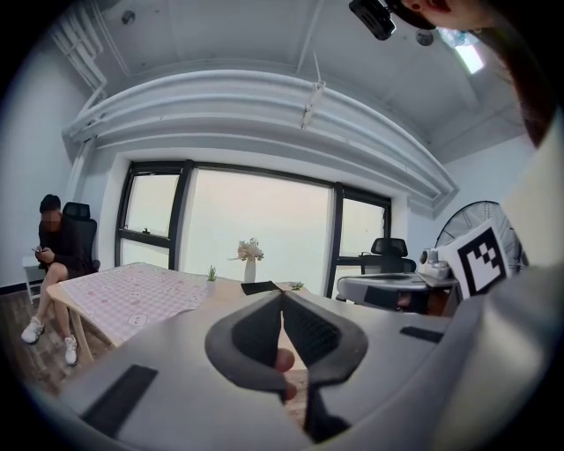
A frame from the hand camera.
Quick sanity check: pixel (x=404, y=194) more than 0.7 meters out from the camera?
yes

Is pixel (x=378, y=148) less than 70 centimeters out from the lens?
no

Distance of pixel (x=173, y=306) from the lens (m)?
Looks like 0.438 meters.

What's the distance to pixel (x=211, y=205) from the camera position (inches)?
Depth: 51.5 inches.

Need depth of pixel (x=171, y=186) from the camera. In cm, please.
Pixel (x=171, y=186) sits about 120.9 centimeters away.

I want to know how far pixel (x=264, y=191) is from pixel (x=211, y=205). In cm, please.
58.5 centimeters or so.

